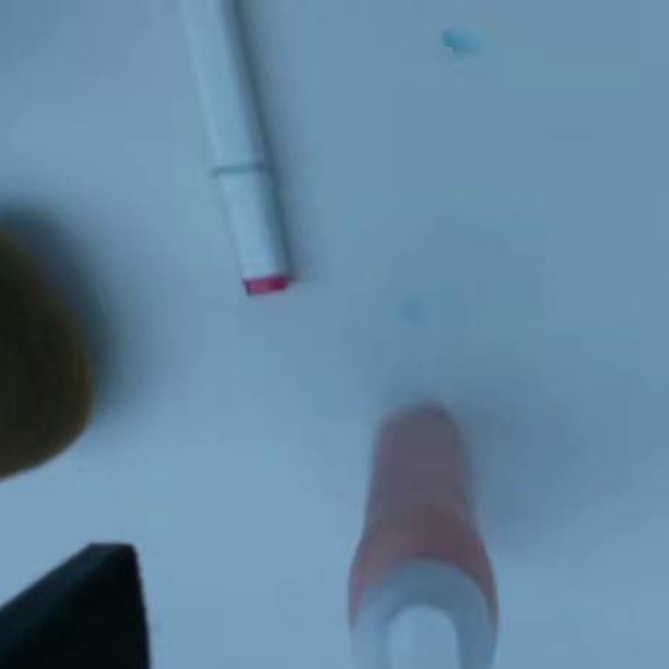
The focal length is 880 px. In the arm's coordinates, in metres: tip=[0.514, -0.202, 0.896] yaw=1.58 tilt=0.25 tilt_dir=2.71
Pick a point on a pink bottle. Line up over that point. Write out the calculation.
Pink bottle: at (420, 549)
Where the gripper would land: (409, 369)
Gap right in the picture ~ -0.004 m
Gap up in the picture ~ -0.022 m
Picture right, in the arm's axes = (cos(yaw), sin(yaw)) = (cos(1.58), sin(1.58)) = (-0.009, 1.000)
Picture up, in the arm's axes = (-sin(yaw), cos(yaw)) = (-1.000, -0.009)
Move = gap right * picture right + gap up * picture up = -0.004 * (-0.009, 1.000) + (-0.022) * (-1.000, -0.009) = (0.022, -0.004) m
Target = tip + move = (0.514, -0.202) + (0.022, -0.004) = (0.536, -0.206) m
Distance to move = sqrt(0.022**2 + (-0.004)**2) = 0.022 m
Lined up before the move (within 0.02 m)? 0.022 >= 0.02, so no
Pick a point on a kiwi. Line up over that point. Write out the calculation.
Kiwi: at (28, 368)
Where the gripper would land: (409, 369)
Gap right in the picture ~ -0.104 m
Gap up in the picture ~ 0.009 m
Picture right, in the arm's axes = (cos(yaw), sin(yaw)) = (cos(1.58), sin(1.58)) = (-0.009, 1.000)
Picture up, in the arm's axes = (-sin(yaw), cos(yaw)) = (-1.000, -0.009)
Move = gap right * picture right + gap up * picture up = -0.104 * (-0.009, 1.000) + 0.009 * (-1.000, -0.009) = (-0.008, -0.104) m
Target = tip + move = (0.514, -0.202) + (-0.008, -0.104) = (0.506, -0.306) m
Distance to move = sqrt((-0.008)**2 + (-0.104)**2) = 0.104 m
Lined up before the move (within 0.02 m)? 0.104 >= 0.02, so no
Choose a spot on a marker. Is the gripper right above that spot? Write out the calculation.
Marker: at (236, 147)
Where the gripper would land: (409, 369)
Gap right in the picture ~ -0.049 m
Gap up in the picture ~ 0.067 m
Picture right, in the arm's axes = (cos(yaw), sin(yaw)) = (cos(1.58), sin(1.58)) = (-0.009, 1.000)
Picture up, in the arm's axes = (-sin(yaw), cos(yaw)) = (-1.000, -0.009)
Move = gap right * picture right + gap up * picture up = -0.049 * (-0.009, 1.000) + 0.067 * (-1.000, -0.009) = (-0.067, -0.050) m
Target = tip + move = (0.514, -0.202) + (-0.067, -0.050) = (0.447, -0.252) m
Distance to move = sqrt((-0.067)**2 + (-0.050)**2) = 0.084 m
Lined up (within 0.02 m)? 0.084 >= 0.02, so no
